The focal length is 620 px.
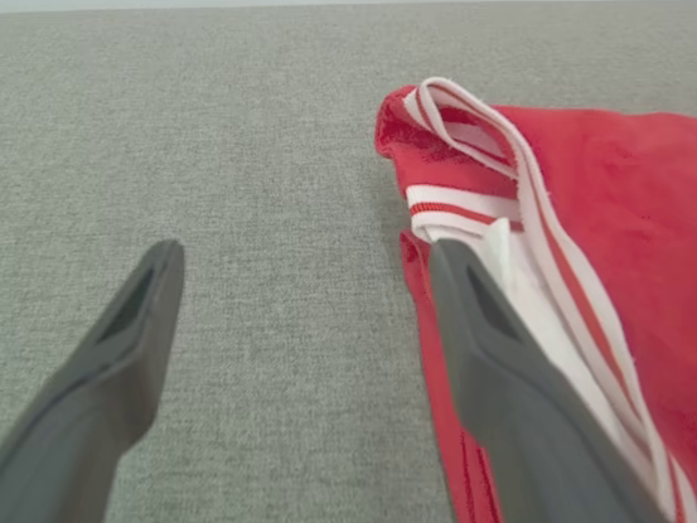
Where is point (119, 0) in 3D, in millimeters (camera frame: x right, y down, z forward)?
(-220, -251, 563)

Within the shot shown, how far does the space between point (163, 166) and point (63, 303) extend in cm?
7.4

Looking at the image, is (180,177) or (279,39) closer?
(180,177)

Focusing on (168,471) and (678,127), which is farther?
(678,127)

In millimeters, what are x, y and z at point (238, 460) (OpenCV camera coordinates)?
(-29, 52, 160)

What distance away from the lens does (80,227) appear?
8.50 inches

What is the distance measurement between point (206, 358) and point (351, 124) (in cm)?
13.2

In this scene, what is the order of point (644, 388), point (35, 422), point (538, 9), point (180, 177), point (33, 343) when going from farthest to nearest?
point (538, 9), point (180, 177), point (33, 343), point (644, 388), point (35, 422)

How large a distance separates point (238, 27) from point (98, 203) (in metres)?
0.175

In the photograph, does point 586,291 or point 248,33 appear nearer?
point 586,291

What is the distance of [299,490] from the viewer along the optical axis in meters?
0.157

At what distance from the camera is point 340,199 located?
0.230 meters

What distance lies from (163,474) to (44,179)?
0.140m

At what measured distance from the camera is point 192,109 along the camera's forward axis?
277 mm

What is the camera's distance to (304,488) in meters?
0.157

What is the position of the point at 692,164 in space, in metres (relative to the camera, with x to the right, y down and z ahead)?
(0.104, -0.029, 0.191)

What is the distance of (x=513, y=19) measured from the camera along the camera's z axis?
37.3 centimetres

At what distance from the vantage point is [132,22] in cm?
36.4

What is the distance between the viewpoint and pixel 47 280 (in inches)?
7.81

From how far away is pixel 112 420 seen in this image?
7.8cm

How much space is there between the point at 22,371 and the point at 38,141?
123 mm

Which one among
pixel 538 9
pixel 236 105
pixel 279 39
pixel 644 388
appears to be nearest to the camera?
pixel 644 388

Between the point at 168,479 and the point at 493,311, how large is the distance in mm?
104
